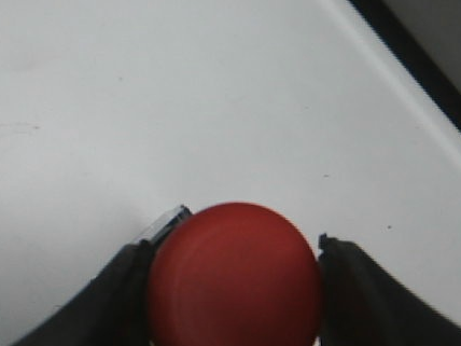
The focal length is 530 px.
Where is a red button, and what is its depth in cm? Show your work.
Pixel: (235, 288)
Edges: (148, 300), (321, 300)
Size in the image = 321 - 148 = 173 px
Actual size ~ 3.7 cm
Distance = focal length * actual size / size in the image = 530 * 3.7 / 173 = 11.3 cm
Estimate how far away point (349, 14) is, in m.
0.29
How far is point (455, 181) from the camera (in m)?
0.30
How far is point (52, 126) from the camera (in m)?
0.22
